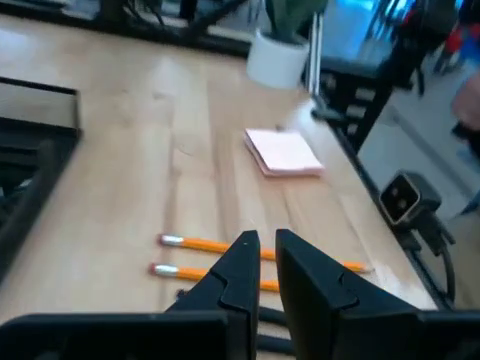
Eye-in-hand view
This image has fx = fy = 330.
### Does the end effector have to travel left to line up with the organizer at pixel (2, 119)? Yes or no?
Yes

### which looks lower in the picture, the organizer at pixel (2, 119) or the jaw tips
The jaw tips

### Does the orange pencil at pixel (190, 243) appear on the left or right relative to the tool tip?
left

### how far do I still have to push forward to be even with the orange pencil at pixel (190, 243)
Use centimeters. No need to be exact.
14

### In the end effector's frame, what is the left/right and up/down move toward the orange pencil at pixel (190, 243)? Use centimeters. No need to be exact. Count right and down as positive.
-5, 8

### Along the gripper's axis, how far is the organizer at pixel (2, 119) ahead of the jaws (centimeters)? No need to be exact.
25

